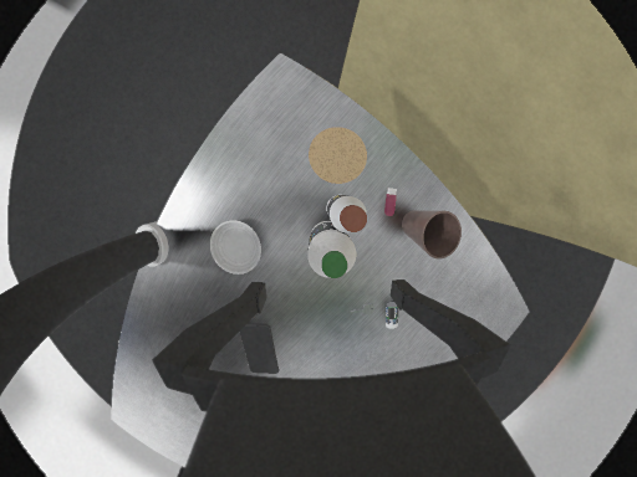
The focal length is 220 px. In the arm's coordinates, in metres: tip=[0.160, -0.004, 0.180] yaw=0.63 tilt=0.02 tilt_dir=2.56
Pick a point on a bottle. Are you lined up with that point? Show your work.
Bottle: at (330, 245)
Where the gripper would land: (323, 244)
Offset right in the picture ≈ 0.008 m
Offset up in the picture ≈ 0.001 m
Picture right, in the arm's axes = (cos(yaw), sin(yaw)) = (cos(0.63), sin(0.63)) = (0.808, 0.589)
Picture up, in the arm's axes = (-sin(yaw), cos(yaw)) = (-0.589, 0.808)
Move = offset right * picture right + offset up * picture up = 0.008 * (0.808, 0.589) + 0.001 * (-0.589, 0.808) = (0.006, 0.006) m
New position = tip + move = (0.160, -0.004) + (0.006, 0.006) = (0.166, 0.002) m
Length of the move = sqrt(0.006^2 + 0.006^2) = 0.008 m
Lined up (within 0.02 m)? 0.008 < 0.02, so yes
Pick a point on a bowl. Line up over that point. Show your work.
Bowl: at (235, 247)
Where the gripper would land: (323, 244)
Offset right in the picture ≈ -0.155 m
Offset up in the picture ≈ -0.033 m
Picture right, in the arm's axes = (cos(yaw), sin(yaw)) = (cos(0.63), sin(0.63)) = (0.808, 0.589)
Picture up, in the arm's axes = (-sin(yaw), cos(yaw)) = (-0.589, 0.808)
Move = offset right * picture right + offset up * picture up = -0.155 * (0.808, 0.589) + (-0.033) * (-0.589, 0.808) = (-0.106, -0.118) m
New position = tip + move = (0.160, -0.004) + (-0.106, -0.118) = (0.054, -0.122) m
Length of the move = sqrt((-0.106)^2 + (-0.118)^2) = 0.159 m
Lined up already (within 0.02 m)? 0.159 >= 0.02, so no
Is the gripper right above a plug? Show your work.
Plug: at (390, 201)
Where the gripper would land: (323, 244)
Offset right in the picture ≈ 0.118 m
Offset up in the picture ≈ 0.049 m
Picture right, in the arm's axes = (cos(yaw), sin(yaw)) = (cos(0.63), sin(0.63)) = (0.808, 0.589)
Picture up, in the arm's axes = (-sin(yaw), cos(yaw)) = (-0.589, 0.808)
Move = offset right * picture right + offset up * picture up = 0.118 * (0.808, 0.589) + 0.049 * (-0.589, 0.808) = (0.066, 0.109) m
New position = tip + move = (0.160, -0.004) + (0.066, 0.109) = (0.226, 0.105) m
Length of the move = sqrt(0.066^2 + 0.109^2) = 0.127 m
Lined up (within 0.02 m)? 0.127 >= 0.02, so no
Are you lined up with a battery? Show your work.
Battery: at (391, 314)
Where the gripper would land: (323, 244)
Offset right in the picture ≈ 0.135 m
Offset up in the picture ≈ -0.163 m
Picture right, in the arm's axes = (cos(yaw), sin(yaw)) = (cos(0.63), sin(0.63)) = (0.808, 0.589)
Picture up, in the arm's axes = (-sin(yaw), cos(yaw)) = (-0.589, 0.808)
Move = offset right * picture right + offset up * picture up = 0.135 * (0.808, 0.589) + (-0.163) * (-0.589, 0.808) = (0.205, -0.052) m
New position = tip + move = (0.160, -0.004) + (0.205, -0.052) = (0.365, -0.056) m
Length of the move = sqrt(0.205^2 + (-0.052)^2) = 0.211 m
Lined up (within 0.02 m)? 0.211 >= 0.02, so no
